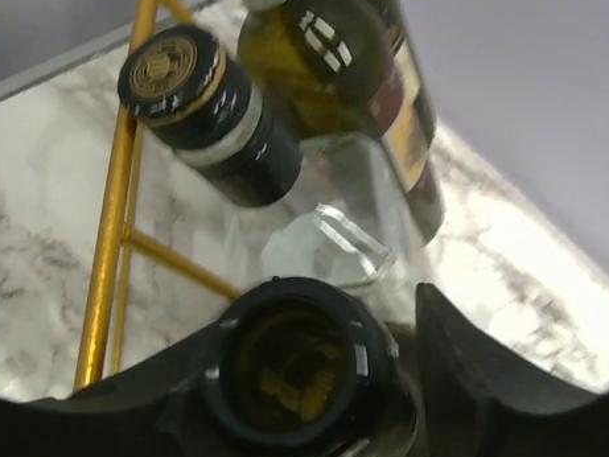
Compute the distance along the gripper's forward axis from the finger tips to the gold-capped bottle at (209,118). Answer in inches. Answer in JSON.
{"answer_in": 0.7}
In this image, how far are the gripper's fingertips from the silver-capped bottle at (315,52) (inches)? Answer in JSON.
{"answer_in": 4.6}
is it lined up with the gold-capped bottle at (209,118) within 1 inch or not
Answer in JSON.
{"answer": false}
